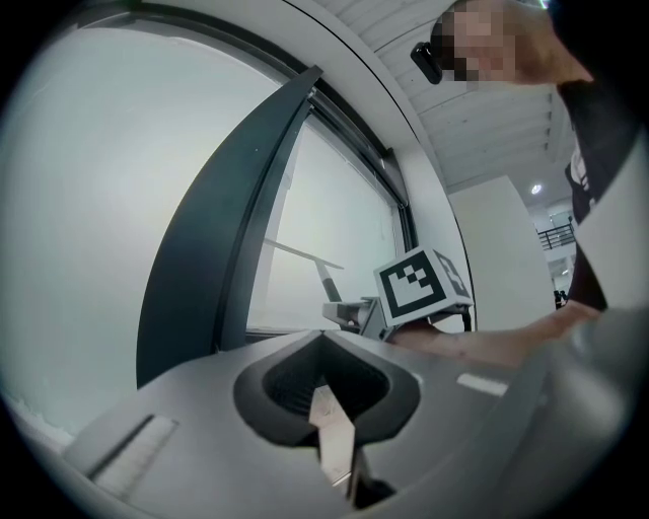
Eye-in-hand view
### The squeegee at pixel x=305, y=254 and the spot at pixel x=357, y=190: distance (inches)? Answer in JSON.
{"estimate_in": 18.4}

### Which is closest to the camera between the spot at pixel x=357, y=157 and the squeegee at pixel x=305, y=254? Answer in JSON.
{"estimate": "squeegee at pixel x=305, y=254"}

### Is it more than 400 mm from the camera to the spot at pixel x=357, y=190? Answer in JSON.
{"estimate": true}

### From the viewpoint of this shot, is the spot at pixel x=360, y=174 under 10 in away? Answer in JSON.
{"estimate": false}

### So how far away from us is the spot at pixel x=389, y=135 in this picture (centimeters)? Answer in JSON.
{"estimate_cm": 106.5}

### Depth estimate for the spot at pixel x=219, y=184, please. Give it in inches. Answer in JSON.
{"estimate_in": 6.1}

